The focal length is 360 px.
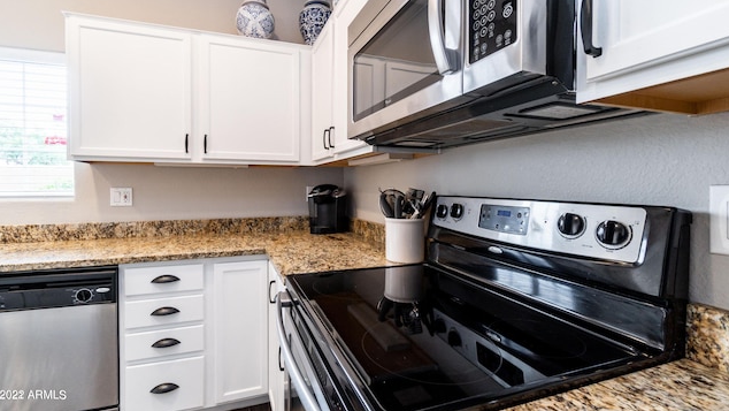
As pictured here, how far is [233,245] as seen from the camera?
1.91m

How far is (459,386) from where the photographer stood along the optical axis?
559 millimetres

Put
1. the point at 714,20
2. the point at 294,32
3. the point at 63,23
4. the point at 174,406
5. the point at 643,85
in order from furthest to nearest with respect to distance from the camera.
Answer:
the point at 294,32 > the point at 63,23 > the point at 174,406 > the point at 643,85 > the point at 714,20

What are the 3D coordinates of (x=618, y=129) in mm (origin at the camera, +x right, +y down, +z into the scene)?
(567, -170, 800)

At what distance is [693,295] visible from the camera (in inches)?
26.5

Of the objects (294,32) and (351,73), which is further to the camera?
(294,32)

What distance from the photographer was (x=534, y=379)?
1.89 feet

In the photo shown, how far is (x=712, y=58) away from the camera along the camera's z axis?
41cm

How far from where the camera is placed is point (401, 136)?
1.15 metres

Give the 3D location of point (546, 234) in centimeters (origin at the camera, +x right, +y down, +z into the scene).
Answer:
(45, 7, 88)

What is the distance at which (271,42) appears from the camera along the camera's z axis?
213 cm

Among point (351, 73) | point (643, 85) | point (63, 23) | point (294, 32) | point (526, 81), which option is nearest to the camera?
point (643, 85)

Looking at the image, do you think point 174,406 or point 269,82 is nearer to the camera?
point 174,406

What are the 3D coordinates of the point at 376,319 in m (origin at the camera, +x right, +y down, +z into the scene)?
(0.03, 0.28, 0.87)

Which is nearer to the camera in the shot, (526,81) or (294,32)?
(526,81)

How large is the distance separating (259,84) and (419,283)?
1.57 m

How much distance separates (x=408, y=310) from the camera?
3.07 ft

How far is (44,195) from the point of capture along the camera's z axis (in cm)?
204

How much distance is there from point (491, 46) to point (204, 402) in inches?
77.7

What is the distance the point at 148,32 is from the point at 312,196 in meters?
1.24

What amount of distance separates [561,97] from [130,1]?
253 centimetres

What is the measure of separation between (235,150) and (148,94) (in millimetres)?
508

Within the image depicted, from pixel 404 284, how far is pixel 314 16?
183 cm
